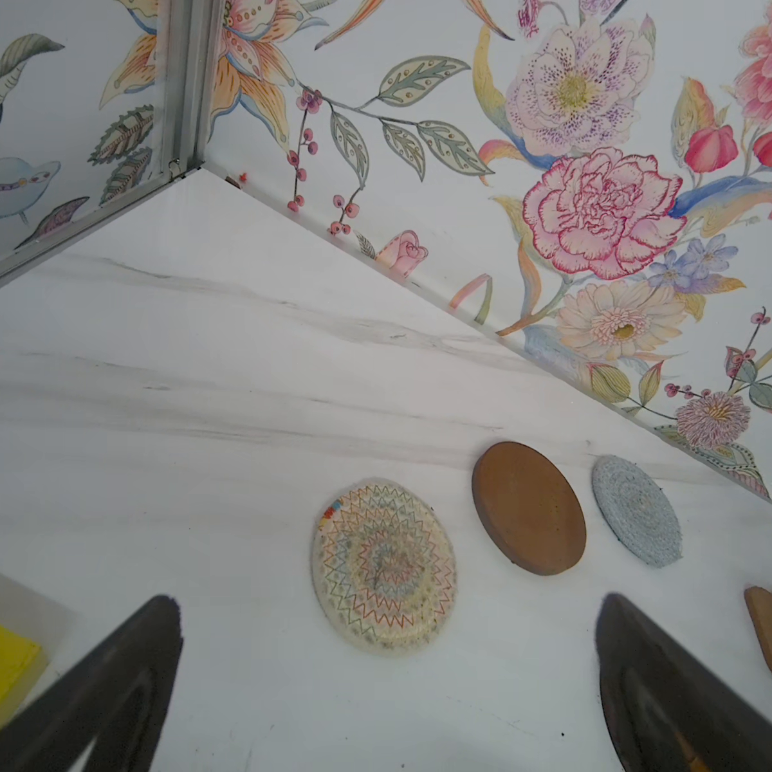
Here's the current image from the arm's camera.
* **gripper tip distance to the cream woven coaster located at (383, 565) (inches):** 8.0
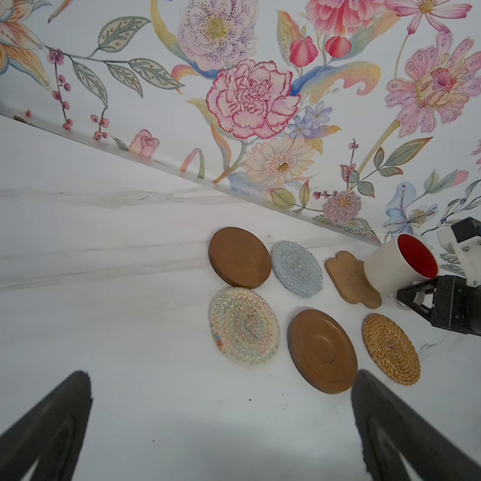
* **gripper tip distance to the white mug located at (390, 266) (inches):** 17.6
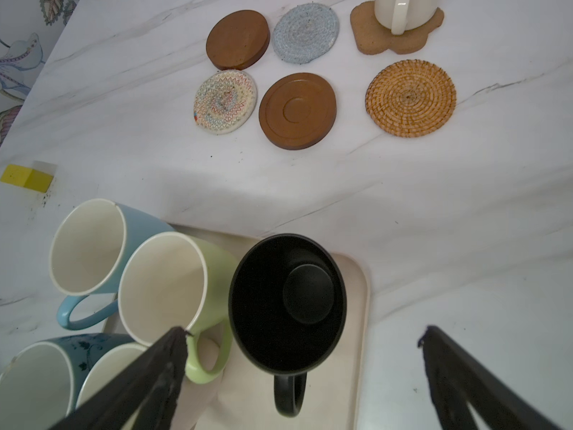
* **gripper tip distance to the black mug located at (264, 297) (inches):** 5.6
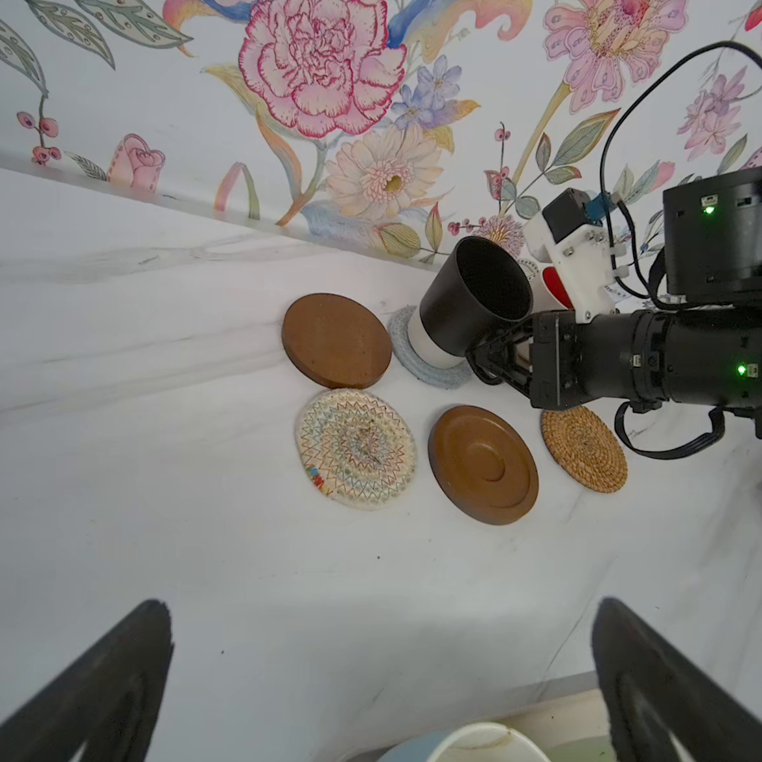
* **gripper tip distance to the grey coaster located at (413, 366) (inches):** 13.8
